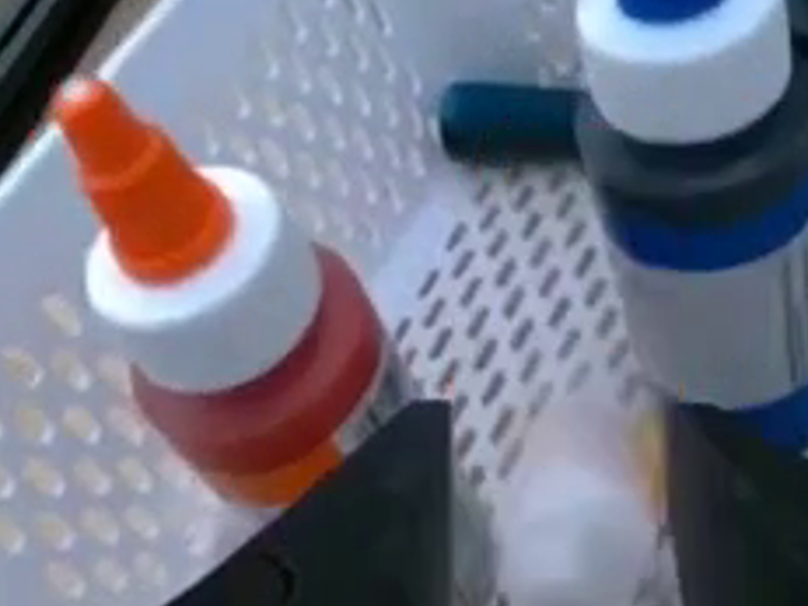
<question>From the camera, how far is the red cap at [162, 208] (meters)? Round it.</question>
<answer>0.13 meters.</answer>
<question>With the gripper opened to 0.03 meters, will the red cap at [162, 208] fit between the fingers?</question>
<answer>Yes.</answer>
